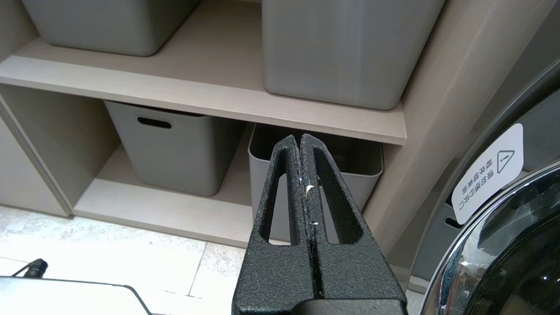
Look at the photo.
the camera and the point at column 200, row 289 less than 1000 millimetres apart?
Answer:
yep
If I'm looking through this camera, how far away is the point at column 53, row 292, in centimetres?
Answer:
47.8 centimetres
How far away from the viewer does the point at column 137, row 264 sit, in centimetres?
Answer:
77.7 centimetres
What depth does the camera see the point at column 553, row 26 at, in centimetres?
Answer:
23.3 centimetres
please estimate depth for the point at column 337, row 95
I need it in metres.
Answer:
0.537 metres
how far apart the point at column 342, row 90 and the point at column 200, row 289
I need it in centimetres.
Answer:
55.8 centimetres
